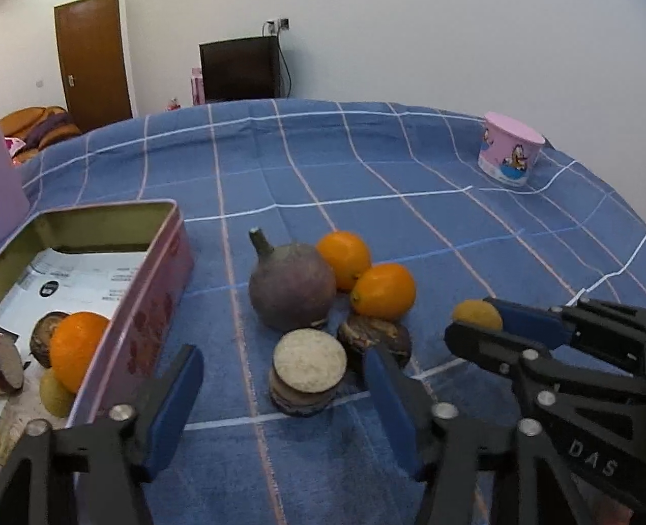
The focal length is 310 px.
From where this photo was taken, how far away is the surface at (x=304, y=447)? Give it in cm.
Estimated at 12.1 centimeters.
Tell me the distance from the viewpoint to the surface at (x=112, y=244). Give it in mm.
Estimated at 212 millimeters.
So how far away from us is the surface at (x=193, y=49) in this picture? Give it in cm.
Depth: 195.2 centimeters.
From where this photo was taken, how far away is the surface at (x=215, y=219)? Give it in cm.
It's about 25.8 centimeters away.
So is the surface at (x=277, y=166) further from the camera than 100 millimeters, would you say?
Yes.
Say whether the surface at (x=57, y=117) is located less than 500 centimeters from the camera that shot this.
Yes.
